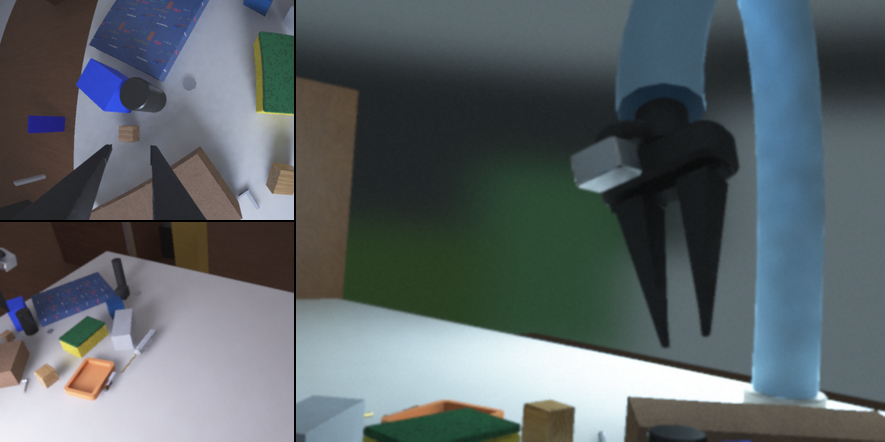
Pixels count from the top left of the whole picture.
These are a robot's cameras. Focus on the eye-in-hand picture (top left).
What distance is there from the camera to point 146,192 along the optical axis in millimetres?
178

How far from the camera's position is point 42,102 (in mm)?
1529

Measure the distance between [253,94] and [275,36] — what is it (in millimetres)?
78

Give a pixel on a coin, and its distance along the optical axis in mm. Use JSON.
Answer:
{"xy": [189, 83], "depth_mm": 207}

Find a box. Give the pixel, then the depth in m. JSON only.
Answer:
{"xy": [134, 209], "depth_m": 0.183}

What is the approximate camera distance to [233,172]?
180 mm

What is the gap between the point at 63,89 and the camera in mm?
1394

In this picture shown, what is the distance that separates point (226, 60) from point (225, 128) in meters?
0.088

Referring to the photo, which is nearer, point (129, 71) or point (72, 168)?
point (129, 71)

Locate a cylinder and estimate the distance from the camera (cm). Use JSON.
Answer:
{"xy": [141, 95], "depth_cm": 16.3}

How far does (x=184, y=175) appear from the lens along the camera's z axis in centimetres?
16.3

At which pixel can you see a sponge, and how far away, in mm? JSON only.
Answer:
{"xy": [281, 74], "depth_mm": 132}

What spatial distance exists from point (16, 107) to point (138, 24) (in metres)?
2.475

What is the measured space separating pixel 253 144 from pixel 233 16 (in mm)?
179

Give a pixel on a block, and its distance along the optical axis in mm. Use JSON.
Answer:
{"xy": [129, 133], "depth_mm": 215}

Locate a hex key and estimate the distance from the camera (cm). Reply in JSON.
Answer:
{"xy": [250, 197], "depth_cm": 16.3}

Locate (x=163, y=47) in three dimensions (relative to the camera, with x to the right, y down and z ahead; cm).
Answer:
(2.1, -8.1, 20.2)

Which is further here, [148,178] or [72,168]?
[72,168]

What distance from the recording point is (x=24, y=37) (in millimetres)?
1918

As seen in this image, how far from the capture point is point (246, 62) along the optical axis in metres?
0.180

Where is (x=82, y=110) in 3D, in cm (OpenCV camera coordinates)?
(-11.4, 0.2, 27.7)

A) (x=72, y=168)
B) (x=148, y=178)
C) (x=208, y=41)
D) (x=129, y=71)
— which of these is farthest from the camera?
(x=72, y=168)

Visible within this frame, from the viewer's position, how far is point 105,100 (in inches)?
7.11
